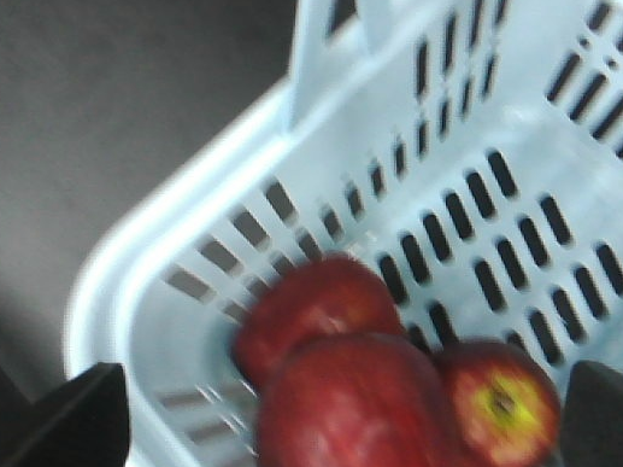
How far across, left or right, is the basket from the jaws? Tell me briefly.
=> About 9.9 centimeters right, I think.
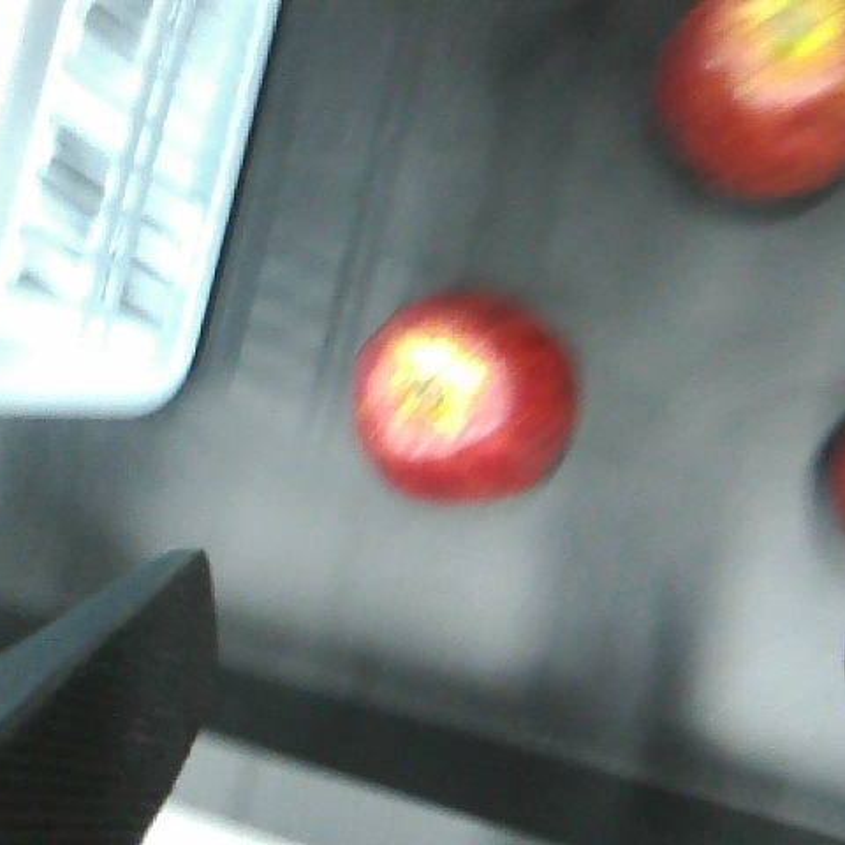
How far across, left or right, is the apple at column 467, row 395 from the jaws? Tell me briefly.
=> About 1.8 centimeters left, I think.
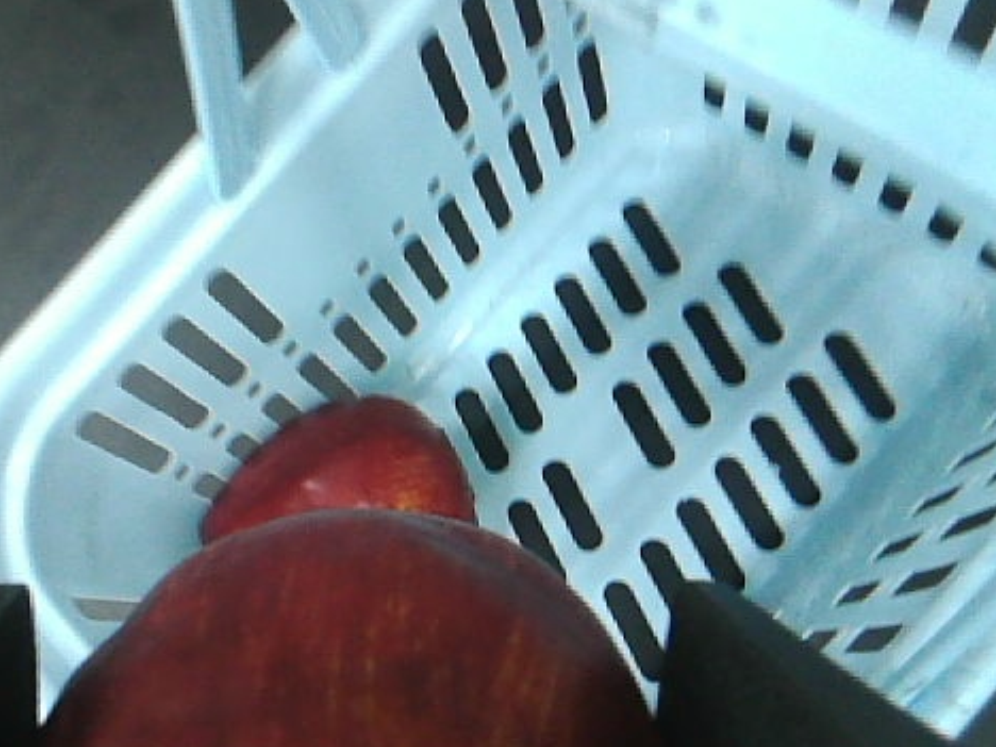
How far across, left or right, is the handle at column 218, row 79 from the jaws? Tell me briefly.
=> About 2.7 centimeters left, I think.
